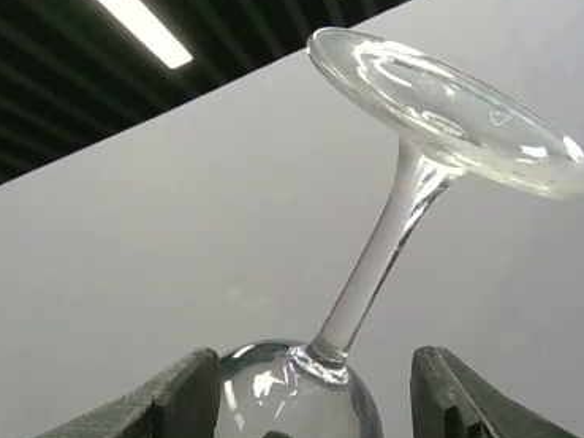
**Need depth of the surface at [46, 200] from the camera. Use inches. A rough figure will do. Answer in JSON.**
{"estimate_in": 30}

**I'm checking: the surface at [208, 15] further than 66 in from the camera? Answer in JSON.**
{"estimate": true}

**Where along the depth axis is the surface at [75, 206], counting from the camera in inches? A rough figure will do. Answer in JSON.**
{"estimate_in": 30}

